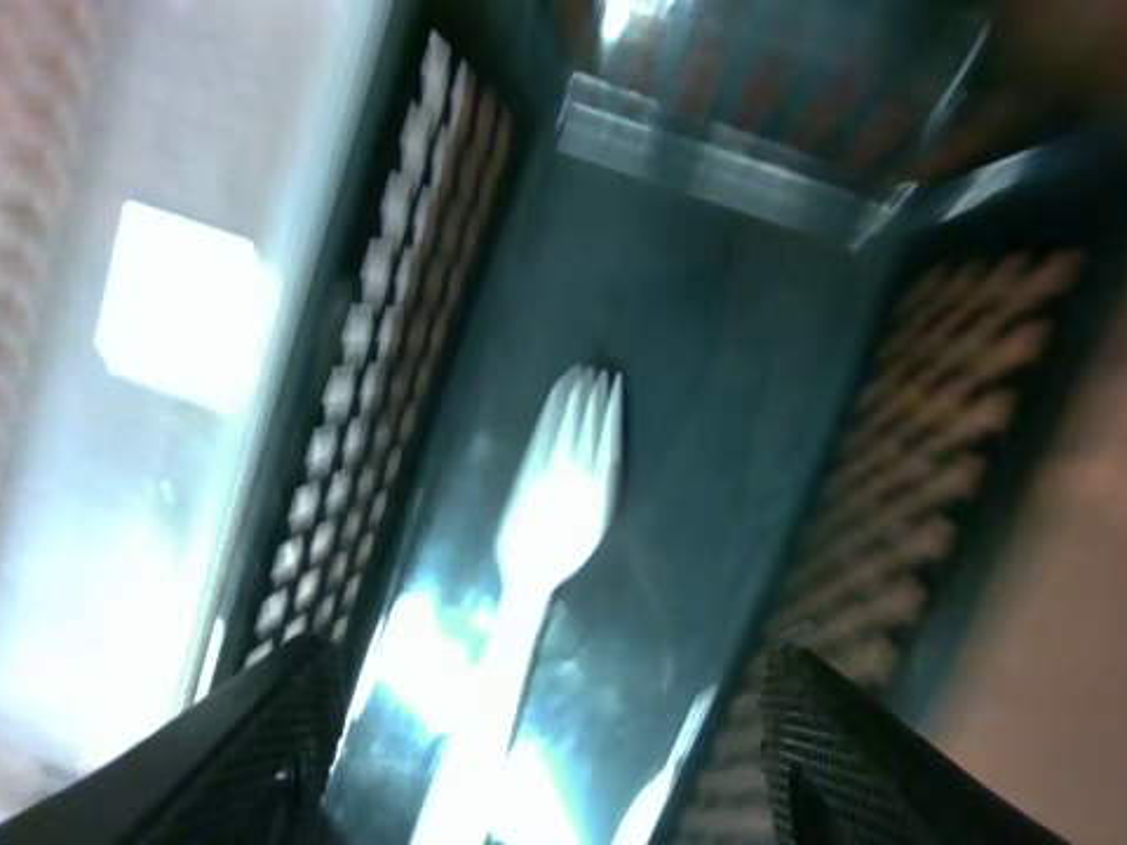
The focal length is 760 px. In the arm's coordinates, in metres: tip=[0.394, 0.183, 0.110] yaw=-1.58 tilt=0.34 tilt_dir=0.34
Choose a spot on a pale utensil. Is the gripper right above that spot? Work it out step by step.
Pale utensil: at (557, 517)
Where the gripper would land: (599, 505)
Error right in the picture ≈ -0.011 m
Error up in the picture ≈ -0.003 m
Picture right, in the arm's axes = (cos(yaw), sin(yaw)) = (cos(-1.58), sin(-1.58)) = (-0.009, -1.000)
Picture up, in the arm's axes = (-sin(yaw), cos(yaw)) = (1.000, -0.009)
Move = error right · picture right + error up · picture up = -0.011 · (-0.009, -1.000) + (-0.003) · (1.000, -0.009) = (-0.003, 0.011) m
Goal = tip + move = (0.394, 0.183) + (-0.003, 0.011) = (0.391, 0.194) m
Length of the move = √((-0.003)² + 0.011²) = 0.011 m
Lined up (within 0.02 m)? 0.011 < 0.02, so yes
